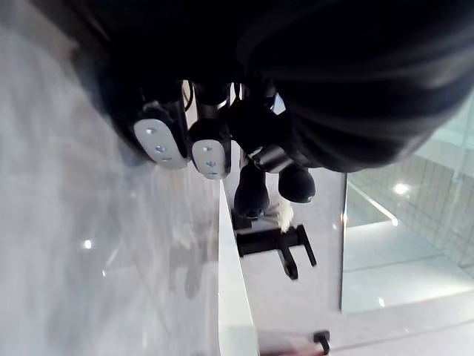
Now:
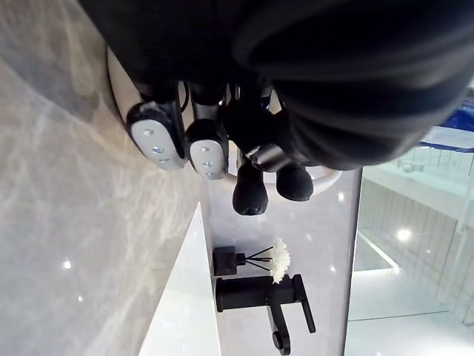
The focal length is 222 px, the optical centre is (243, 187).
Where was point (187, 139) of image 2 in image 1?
on the gripper
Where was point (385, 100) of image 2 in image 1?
on the gripper
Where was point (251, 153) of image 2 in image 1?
on the gripper
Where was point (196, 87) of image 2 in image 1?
on the gripper
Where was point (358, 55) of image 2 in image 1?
on the gripper
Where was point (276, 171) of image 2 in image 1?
on the gripper
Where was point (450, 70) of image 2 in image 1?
on the gripper
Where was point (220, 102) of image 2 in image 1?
on the gripper
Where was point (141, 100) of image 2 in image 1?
on the gripper
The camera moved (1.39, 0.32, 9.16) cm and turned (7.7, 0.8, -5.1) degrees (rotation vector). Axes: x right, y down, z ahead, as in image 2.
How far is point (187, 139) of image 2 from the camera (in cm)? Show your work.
Same point in image 1: it moves with the camera, so can't triangulate
Depth by eye ~ 10.1 cm
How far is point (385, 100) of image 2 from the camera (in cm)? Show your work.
Same point in image 1: it moves with the camera, so can't triangulate
Depth by eye ~ 4.8 cm
